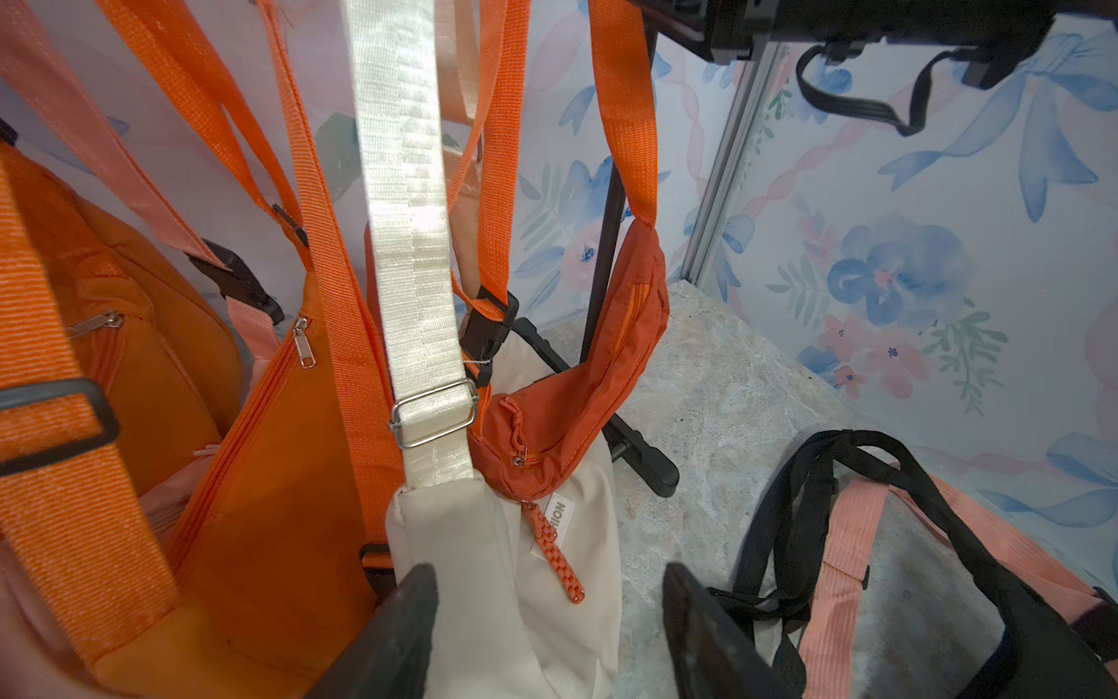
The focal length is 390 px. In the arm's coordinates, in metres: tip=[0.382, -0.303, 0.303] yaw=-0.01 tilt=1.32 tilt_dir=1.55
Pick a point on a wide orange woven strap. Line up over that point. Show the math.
Wide orange woven strap: pixel (99, 551)
Going straight down, the gripper lands: below the image
Error right in the image: about -0.159 m
Error up in the image: about 0.023 m
Image right, in the arm's axes = (cos(yaw), sin(yaw)) = (cos(-0.01), sin(-0.01)) = (1.000, -0.010)
Image up, in the arm's axes = (-sin(yaw), cos(yaw)) = (0.010, 1.000)
Move = error right * image right + error up * image up = -0.159 * (1.000, -0.010) + 0.023 * (0.010, 1.000) = (-0.159, 0.025) m
Goal = tip + move = (0.382, -0.303) + (-0.159, 0.025) = (0.223, -0.278) m
Distance to move = sqrt((-0.159)^2 + 0.025^2) = 0.161 m
Lined up to begin with (within 0.02 m)? 0.161 >= 0.02, so no
